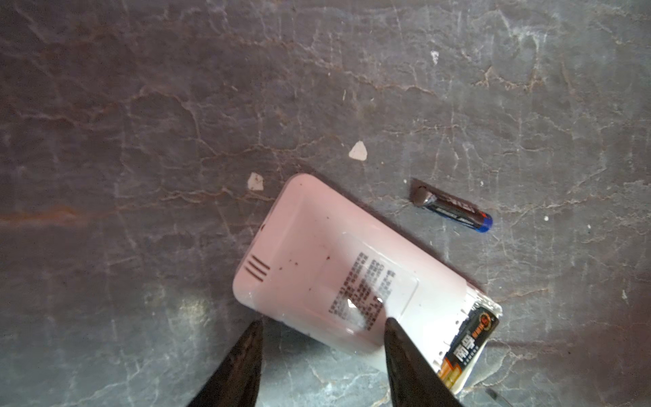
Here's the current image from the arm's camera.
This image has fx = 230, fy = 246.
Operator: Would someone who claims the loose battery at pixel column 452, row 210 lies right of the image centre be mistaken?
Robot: no
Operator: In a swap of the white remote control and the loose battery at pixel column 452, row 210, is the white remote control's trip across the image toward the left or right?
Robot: right
